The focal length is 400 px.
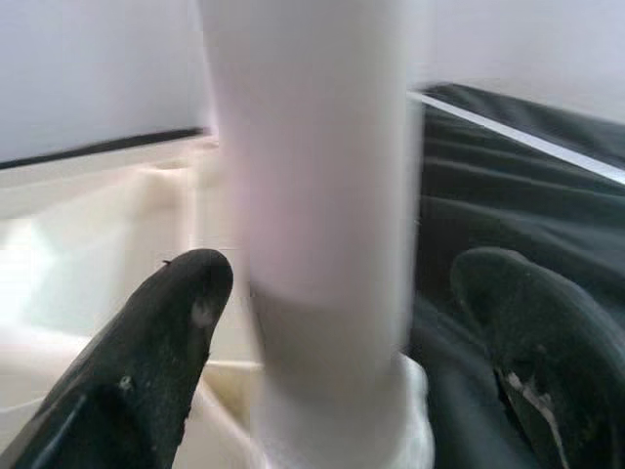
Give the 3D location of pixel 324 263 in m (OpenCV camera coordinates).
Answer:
(0.003, 0.007, 0.080)

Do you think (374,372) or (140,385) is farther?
(374,372)

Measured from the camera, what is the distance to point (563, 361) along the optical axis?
61 mm

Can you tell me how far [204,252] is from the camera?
8.3cm

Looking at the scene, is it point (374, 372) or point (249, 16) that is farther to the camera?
point (374, 372)

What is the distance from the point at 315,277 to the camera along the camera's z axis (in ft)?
0.265

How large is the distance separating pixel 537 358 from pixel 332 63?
60 mm

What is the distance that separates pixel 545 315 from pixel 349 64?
2.13 inches

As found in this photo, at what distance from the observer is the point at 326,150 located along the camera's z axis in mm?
71

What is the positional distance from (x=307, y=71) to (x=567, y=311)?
0.058 meters

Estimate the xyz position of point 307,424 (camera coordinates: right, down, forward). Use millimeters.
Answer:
(-1, 45, 92)

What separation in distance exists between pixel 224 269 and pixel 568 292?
6.3cm

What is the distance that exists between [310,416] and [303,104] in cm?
6.9

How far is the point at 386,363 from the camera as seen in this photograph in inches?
3.60

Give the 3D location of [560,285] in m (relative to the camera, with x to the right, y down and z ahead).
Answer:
(0.044, 0.010, 0.071)

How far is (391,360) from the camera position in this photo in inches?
3.64

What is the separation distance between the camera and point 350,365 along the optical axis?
0.087 meters

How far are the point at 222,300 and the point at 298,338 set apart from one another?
1.8 cm

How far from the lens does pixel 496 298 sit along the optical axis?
0.080m

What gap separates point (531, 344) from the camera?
68 millimetres
